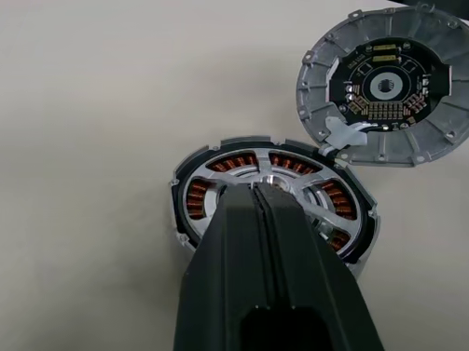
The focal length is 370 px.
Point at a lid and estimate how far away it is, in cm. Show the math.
Location: (394, 87)
Endpoints: (395, 8), (395, 165)
Size in the image = 165 − 8 = 157 px
Physical size ≈ 7.1 cm
Distance = focal length × physical size ÷ size in the image = 370 × 7.1 ÷ 157 = 16.7 cm
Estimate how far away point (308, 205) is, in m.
0.143
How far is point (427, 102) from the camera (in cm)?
16.2
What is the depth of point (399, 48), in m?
0.167
